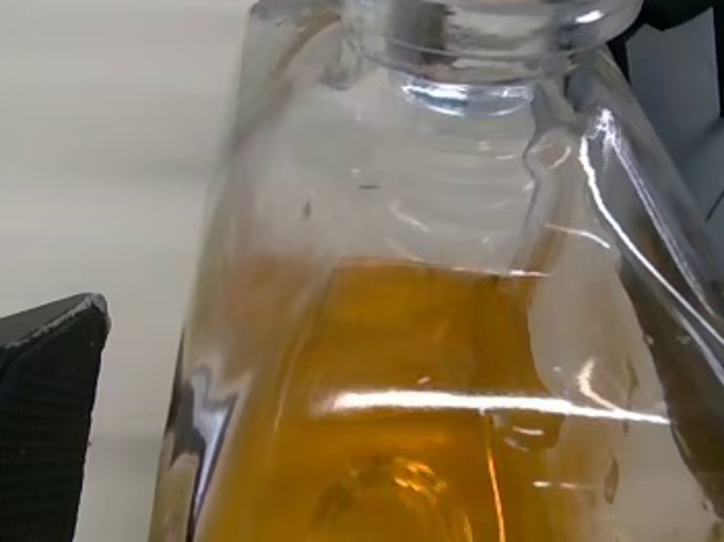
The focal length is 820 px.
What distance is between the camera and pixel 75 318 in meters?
0.087

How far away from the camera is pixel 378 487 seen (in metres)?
0.079

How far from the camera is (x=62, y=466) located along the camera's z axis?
82 mm

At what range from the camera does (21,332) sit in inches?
3.05

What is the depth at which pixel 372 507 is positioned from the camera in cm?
7.7
